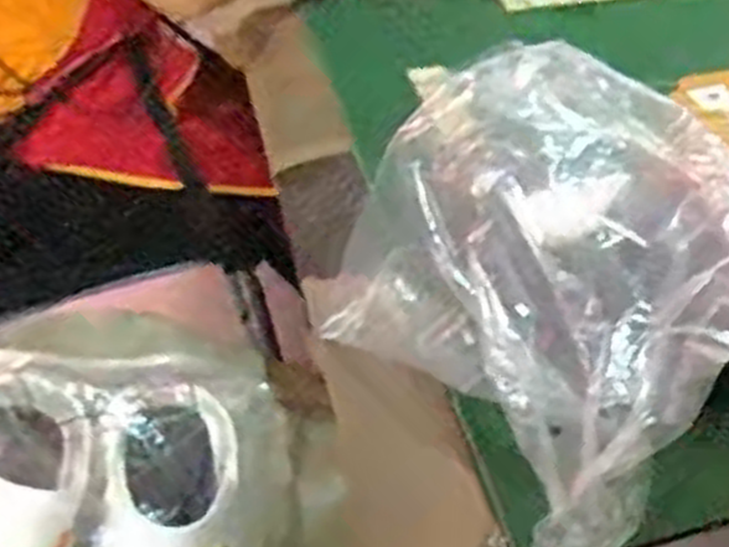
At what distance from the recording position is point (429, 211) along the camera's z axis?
28.75 inches

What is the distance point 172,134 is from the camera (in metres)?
1.168

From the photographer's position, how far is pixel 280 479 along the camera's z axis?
0.774m

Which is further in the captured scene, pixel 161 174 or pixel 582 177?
pixel 161 174

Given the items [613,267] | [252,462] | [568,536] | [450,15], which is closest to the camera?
[568,536]

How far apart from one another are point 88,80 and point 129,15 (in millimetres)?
81

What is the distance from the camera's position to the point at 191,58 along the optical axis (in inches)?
45.57

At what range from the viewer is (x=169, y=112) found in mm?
1157

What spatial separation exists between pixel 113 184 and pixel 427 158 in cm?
56.5

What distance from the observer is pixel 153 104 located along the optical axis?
114.9cm

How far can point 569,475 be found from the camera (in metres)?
0.537

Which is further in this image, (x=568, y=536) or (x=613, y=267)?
(x=613, y=267)

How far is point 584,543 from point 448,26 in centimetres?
72.7

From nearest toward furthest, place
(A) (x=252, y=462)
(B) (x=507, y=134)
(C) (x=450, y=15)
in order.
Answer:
(B) (x=507, y=134), (A) (x=252, y=462), (C) (x=450, y=15)

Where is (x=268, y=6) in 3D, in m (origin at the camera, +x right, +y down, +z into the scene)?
(-0.101, -0.301, 1.161)

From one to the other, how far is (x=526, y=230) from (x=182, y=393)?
0.282 m

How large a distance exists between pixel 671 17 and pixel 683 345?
0.758 m

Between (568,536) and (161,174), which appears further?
(161,174)

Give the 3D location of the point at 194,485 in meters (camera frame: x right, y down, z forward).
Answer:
(-0.112, 0.145, 0.702)

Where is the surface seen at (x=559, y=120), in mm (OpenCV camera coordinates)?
(135, -106, 666)

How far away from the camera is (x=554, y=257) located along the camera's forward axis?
1.984 feet

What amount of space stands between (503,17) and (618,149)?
0.503 metres

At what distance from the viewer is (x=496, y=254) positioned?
64.0 cm
